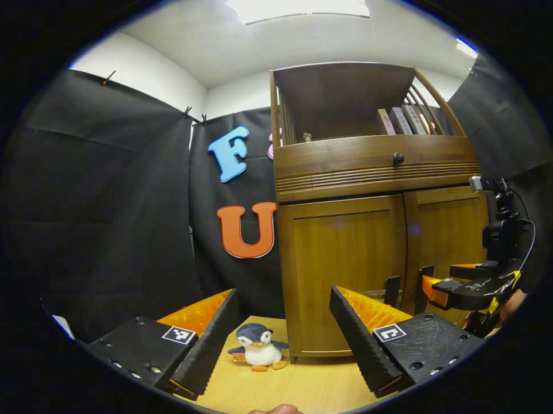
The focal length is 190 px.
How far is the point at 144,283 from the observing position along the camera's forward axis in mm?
544

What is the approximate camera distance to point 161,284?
0.613m

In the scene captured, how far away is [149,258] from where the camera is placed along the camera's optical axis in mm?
604

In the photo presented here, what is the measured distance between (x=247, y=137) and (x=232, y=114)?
0.244 m

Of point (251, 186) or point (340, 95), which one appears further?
point (251, 186)

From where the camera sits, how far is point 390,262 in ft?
1.027

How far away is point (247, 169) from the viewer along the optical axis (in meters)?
0.900

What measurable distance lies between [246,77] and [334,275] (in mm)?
1958

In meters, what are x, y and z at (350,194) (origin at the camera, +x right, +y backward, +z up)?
(0.143, -0.336, 0.028)

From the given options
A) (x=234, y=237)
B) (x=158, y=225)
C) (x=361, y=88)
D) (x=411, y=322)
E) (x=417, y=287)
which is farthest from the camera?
(x=234, y=237)

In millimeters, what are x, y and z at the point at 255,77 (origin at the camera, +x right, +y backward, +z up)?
(-228, -1343, 1412)

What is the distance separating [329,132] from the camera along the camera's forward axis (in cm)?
80.3

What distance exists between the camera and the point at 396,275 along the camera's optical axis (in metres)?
0.308

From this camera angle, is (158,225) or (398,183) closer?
(398,183)

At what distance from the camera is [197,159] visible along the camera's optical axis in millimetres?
923

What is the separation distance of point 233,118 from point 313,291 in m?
1.075

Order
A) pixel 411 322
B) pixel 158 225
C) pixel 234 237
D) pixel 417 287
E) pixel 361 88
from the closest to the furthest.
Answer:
pixel 411 322, pixel 417 287, pixel 361 88, pixel 158 225, pixel 234 237

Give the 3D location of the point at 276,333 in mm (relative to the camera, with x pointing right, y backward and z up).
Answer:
(-12, -602, -605)

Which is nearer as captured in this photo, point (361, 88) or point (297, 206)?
point (297, 206)

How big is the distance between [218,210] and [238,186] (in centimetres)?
17.5

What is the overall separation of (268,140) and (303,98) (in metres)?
0.330

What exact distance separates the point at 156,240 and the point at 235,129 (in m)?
0.766

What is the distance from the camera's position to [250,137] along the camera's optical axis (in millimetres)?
926
